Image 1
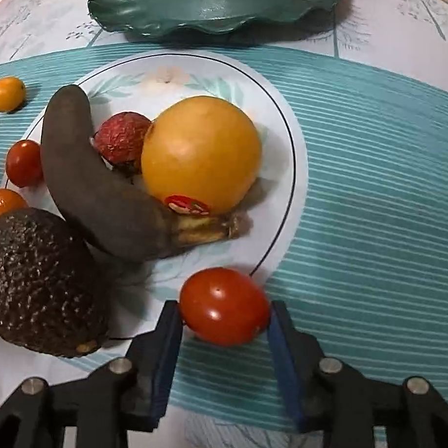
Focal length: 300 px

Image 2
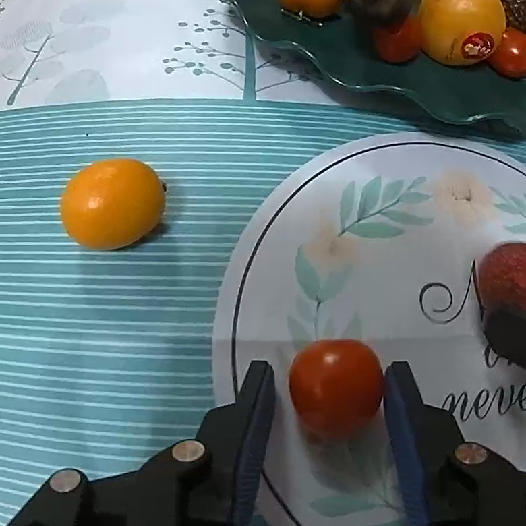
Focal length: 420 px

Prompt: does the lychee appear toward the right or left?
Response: right

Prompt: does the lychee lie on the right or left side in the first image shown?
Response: left

